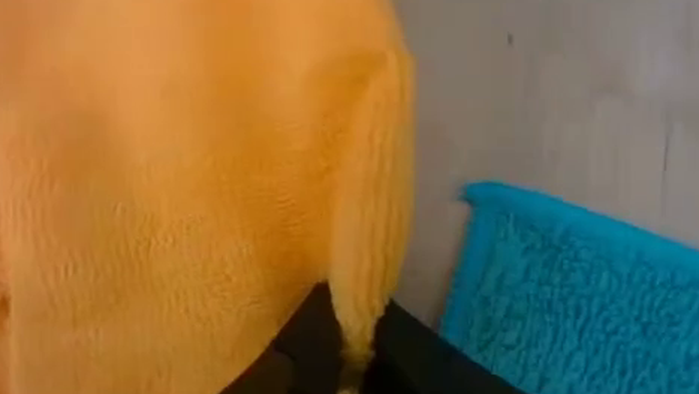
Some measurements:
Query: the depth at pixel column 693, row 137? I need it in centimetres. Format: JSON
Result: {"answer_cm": 10.4}
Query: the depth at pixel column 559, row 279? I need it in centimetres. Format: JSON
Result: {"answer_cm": 9.9}
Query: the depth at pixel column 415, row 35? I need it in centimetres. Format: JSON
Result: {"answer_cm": 10.9}
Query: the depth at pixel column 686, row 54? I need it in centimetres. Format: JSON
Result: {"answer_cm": 10.7}
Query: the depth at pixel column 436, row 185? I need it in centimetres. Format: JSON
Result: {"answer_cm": 10.3}
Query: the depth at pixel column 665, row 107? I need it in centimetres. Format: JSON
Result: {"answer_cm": 10.5}
